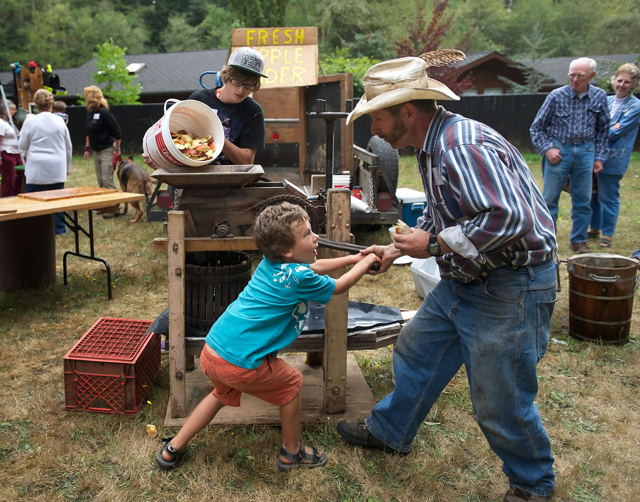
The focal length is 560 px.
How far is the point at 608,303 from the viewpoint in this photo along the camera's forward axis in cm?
434

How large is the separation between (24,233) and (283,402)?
3.84 m

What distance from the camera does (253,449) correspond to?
3.02 meters

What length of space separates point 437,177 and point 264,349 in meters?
1.09

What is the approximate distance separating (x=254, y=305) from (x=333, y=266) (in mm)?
448

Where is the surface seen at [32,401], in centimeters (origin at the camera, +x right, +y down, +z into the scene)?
(-181, 95, 351)

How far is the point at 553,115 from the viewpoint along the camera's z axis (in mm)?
6367

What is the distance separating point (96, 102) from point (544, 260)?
8309mm

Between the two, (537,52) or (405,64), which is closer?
(405,64)

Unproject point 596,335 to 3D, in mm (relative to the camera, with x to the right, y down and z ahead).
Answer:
(2191, 668, 4426)

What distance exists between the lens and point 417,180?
12383mm

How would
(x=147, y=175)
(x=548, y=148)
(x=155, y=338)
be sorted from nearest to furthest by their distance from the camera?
(x=155, y=338) < (x=548, y=148) < (x=147, y=175)

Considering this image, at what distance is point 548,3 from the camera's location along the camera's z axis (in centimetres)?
5372

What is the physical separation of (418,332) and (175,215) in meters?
1.39

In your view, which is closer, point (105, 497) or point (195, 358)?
point (105, 497)

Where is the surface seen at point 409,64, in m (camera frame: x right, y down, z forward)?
(0.37, -0.77, 2.31)

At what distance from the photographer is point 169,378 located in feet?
12.6

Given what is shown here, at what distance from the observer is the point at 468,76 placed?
23.4m

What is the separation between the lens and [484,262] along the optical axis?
2205 millimetres

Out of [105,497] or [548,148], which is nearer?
[105,497]

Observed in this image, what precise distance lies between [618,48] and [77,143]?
37.3 metres

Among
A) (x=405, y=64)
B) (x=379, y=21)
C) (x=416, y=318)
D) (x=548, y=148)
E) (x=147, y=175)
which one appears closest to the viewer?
(x=405, y=64)

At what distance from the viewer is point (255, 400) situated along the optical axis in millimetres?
3488
